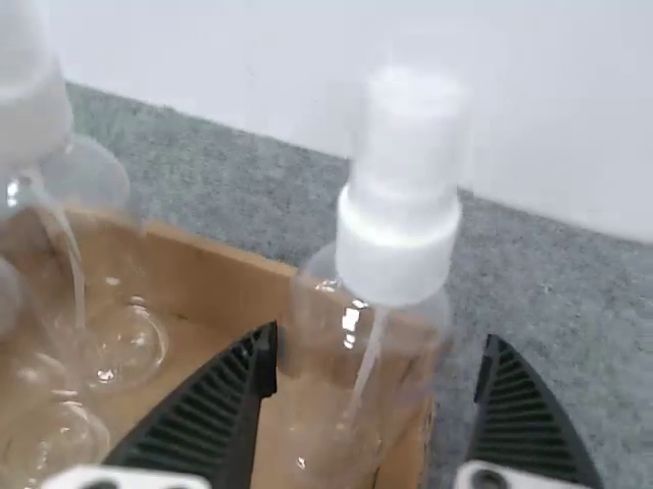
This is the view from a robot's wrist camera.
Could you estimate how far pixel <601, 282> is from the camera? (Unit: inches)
The depth is 9.7 in.
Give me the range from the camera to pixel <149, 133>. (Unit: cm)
Estimated at 28.4 cm.
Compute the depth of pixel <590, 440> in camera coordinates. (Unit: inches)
I'd say 7.4 in.
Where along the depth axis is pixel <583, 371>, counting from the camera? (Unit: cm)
Close to 21.0 cm.
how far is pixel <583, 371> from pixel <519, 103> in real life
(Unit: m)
roughly 0.136 m
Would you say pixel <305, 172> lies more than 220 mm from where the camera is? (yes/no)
yes
